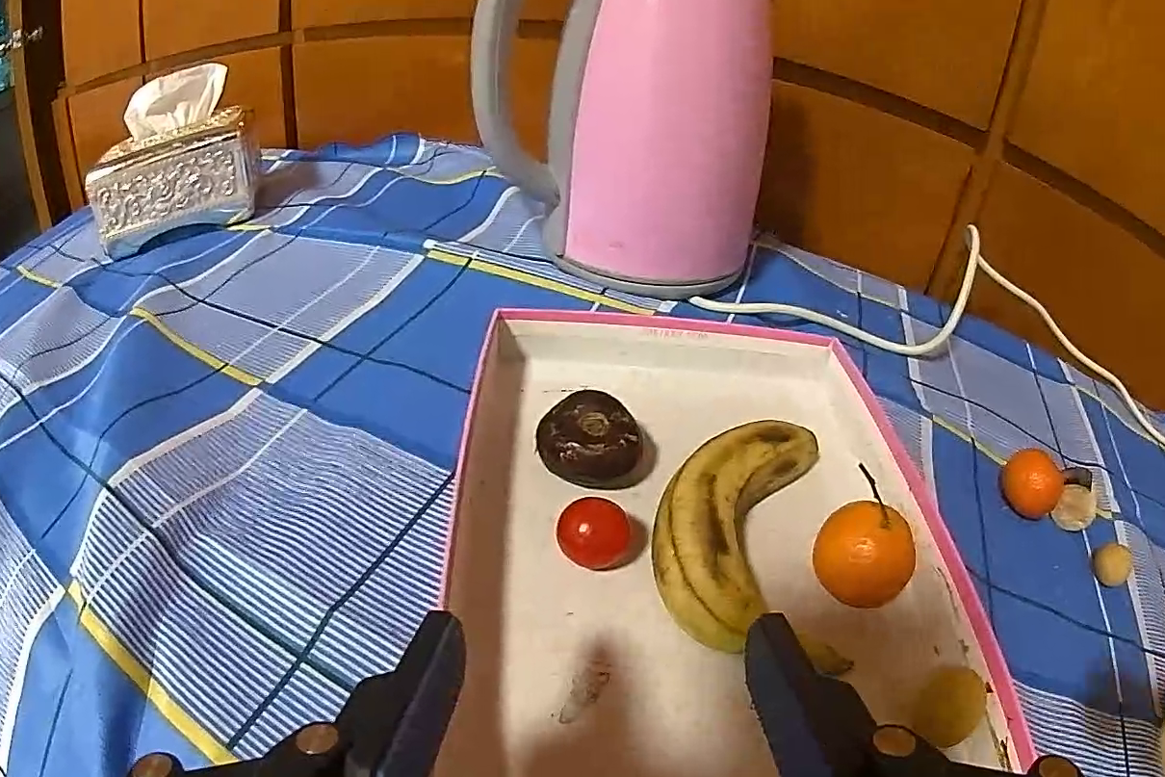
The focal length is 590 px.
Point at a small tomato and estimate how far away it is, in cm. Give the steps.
Pixel: (592, 532)
Edges: (556, 533), (635, 533)
Span in the image = 635 - 556 = 79 px
Physical span ≈ 2.8 cm
Depth = focal length * physical span / span in the image = 590 * 2.8 / 79 = 20.9 cm
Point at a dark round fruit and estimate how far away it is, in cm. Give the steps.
Pixel: (586, 435)
Edges: (544, 416), (645, 466)
Span in the image = sqrt((645 - 544)^2 + (466 - 416)^2) = 113 px
Physical span ≈ 4.6 cm
Depth = focal length * physical span / span in the image = 590 * 4.6 / 113 = 24.0 cm
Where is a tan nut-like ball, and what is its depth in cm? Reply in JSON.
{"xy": [1108, 563], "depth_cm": 23.9}
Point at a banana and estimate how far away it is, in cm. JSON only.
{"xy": [719, 528], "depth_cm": 20.4}
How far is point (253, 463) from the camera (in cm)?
23.7
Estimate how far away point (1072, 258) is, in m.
0.391
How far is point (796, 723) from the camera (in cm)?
8.5
